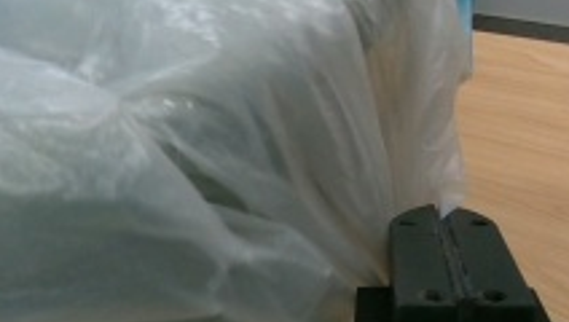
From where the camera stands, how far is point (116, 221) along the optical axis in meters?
0.09

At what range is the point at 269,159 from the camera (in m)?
0.11

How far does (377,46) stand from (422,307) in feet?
0.21

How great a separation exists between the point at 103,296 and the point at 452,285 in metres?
0.05

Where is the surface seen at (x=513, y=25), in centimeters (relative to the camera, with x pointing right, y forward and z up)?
(74.1, 184.1, 44.1)

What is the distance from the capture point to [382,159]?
0.12 meters

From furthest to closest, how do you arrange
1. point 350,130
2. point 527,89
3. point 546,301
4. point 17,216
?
point 527,89 → point 546,301 → point 350,130 → point 17,216

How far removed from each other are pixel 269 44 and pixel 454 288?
53mm

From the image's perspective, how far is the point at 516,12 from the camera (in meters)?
1.82

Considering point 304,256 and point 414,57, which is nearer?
point 304,256

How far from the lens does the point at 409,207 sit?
0.14 metres

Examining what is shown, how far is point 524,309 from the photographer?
7.2 cm

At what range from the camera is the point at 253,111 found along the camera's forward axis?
0.10m

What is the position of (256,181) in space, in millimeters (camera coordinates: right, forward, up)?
(-5, 105, -4)

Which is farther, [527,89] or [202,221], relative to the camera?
[527,89]

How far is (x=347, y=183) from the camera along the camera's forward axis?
0.12 meters

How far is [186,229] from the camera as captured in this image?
3.78 inches

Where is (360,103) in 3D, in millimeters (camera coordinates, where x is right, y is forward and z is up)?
(15, 114, 11)

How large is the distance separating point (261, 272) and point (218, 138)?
2.4 cm

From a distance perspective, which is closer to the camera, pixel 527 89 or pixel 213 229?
pixel 213 229

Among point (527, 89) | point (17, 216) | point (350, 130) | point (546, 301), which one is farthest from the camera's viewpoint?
point (527, 89)

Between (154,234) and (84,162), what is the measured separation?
0.048ft

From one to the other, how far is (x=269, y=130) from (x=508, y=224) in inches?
9.96
